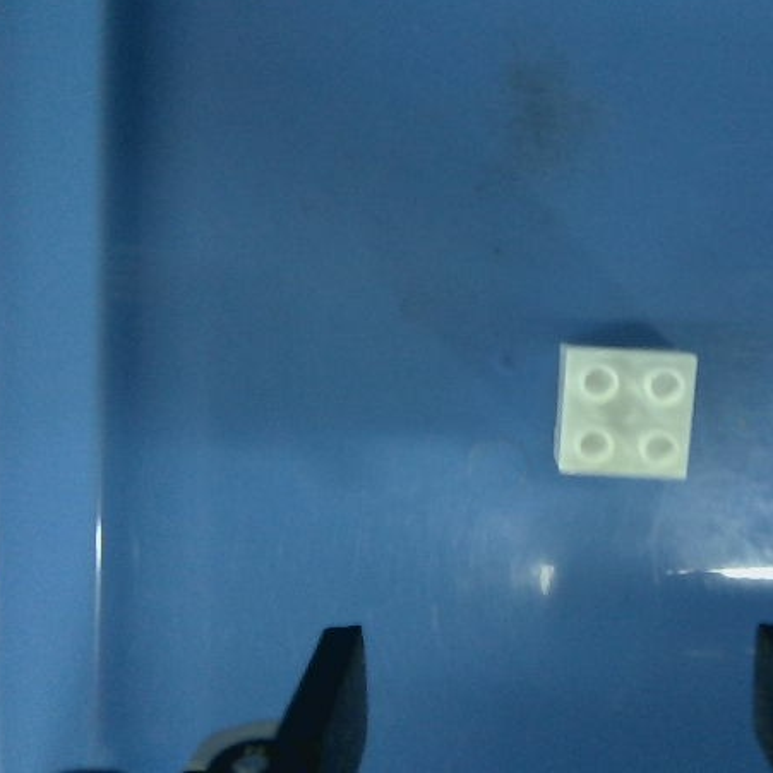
fingertip move to the block: Right by 0.020 m / up by 0.043 m / forward by 0.055 m.
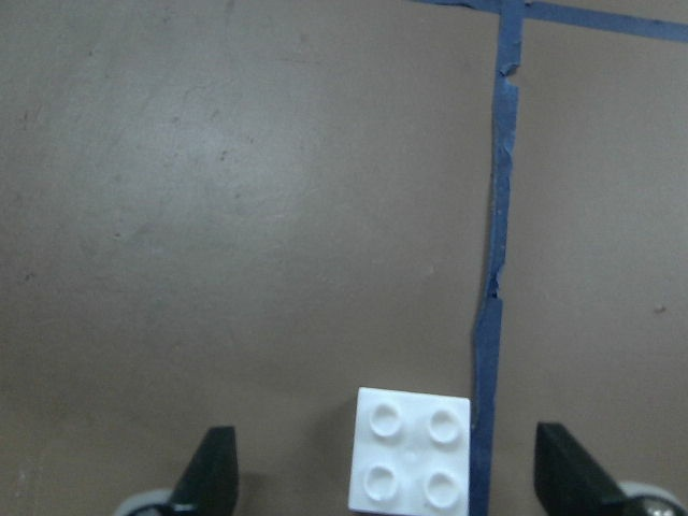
fingertip move to the block: Right by 0.006 m / up by 0.012 m / back by 0.023 m.
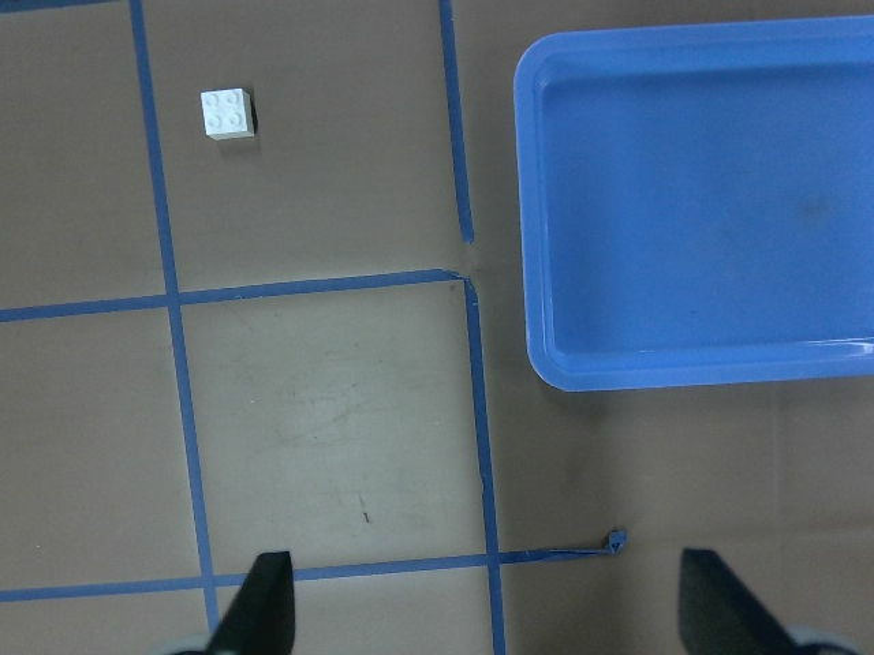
fingertip move to the block: Left by 0.175 m / up by 0.193 m / forward by 0.340 m.
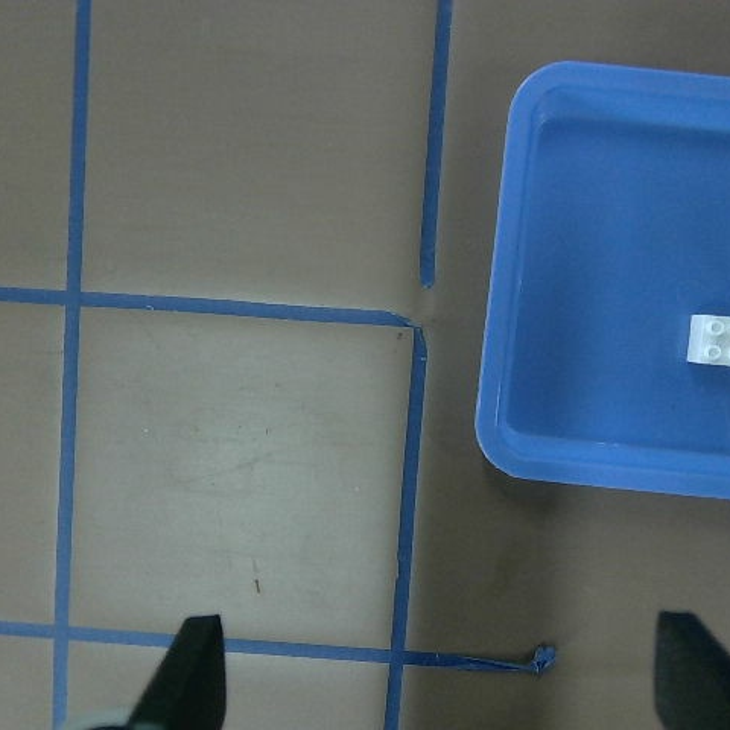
fingertip move to the block at [717, 338]: Right by 0.201 m / up by 0.045 m / forward by 0.304 m.
